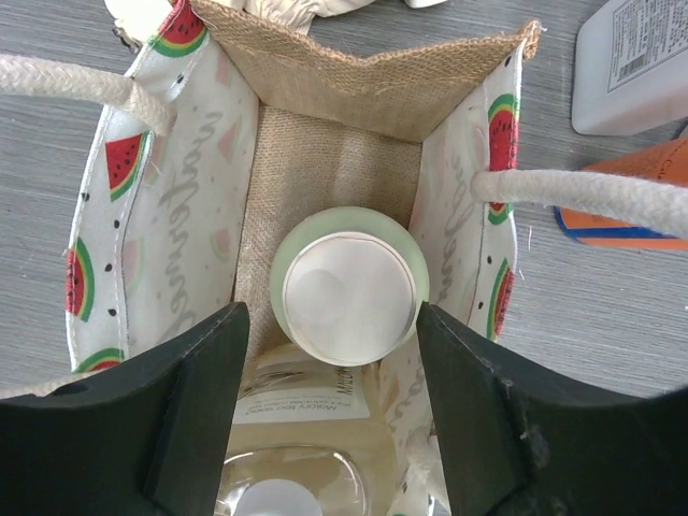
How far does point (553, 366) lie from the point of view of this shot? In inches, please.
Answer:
Depth: 11.9 inches.
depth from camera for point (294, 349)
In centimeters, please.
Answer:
Around 28.7 centimeters.
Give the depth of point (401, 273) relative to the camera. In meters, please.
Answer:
Approximately 0.143 meters.
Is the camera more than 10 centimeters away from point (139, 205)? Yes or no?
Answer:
yes
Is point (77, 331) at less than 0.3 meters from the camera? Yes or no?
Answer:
yes
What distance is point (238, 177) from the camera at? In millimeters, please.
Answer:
Estimated at 276 millimeters.
